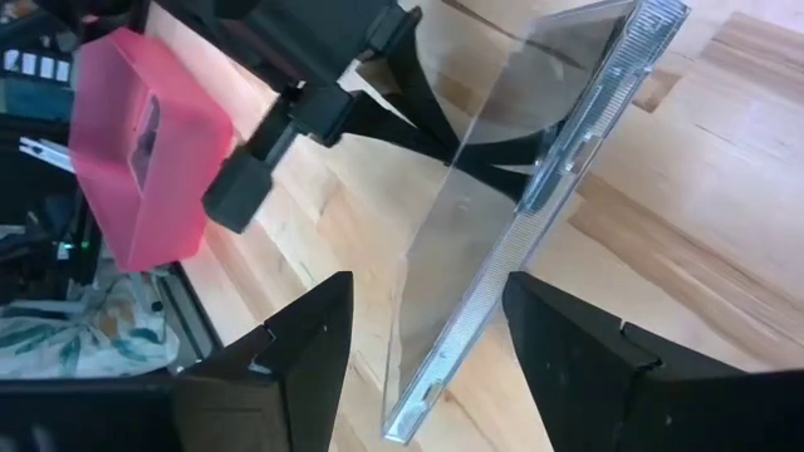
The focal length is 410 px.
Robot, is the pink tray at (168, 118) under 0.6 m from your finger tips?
Yes

